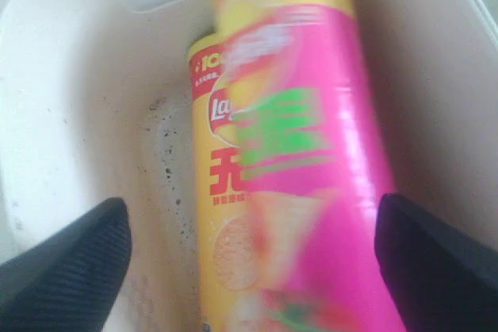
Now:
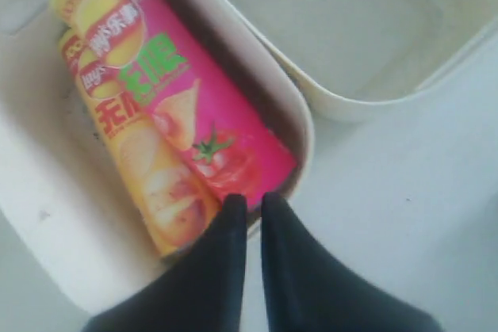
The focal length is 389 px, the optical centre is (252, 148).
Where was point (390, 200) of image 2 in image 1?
out of view
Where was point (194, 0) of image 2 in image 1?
[437, 66]
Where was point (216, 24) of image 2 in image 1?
[463, 115]
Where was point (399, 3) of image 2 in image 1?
out of view
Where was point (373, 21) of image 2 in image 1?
out of view
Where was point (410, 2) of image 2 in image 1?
out of view
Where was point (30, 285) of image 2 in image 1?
on the gripper
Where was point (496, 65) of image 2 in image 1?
out of view
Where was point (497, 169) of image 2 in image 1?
out of view
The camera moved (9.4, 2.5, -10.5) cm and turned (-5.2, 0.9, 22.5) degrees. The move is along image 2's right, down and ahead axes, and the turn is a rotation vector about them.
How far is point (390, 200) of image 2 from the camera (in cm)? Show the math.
Same point in image 1: out of view, so can't triangulate
Depth by eye ~ 35.0 cm
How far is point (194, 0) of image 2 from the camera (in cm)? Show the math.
Same point in image 1: (437, 66)
Lens distortion: small
With the camera's turn undone = (437, 66) rotated by (5.2, -0.9, -22.5) degrees = (382, -36)
Shift in x = 382 - 194 = 188 px
Pixels from centre = 382 - 252 = 130 px
Depth = (focal length * move right - pixels from centre * move ahead) / shift = (389 * 9.4 - 130 * (-10.5)) / 188 = (3656.6 - (-1365)) / 188 = 5021.6 / 188 = 26.7 cm
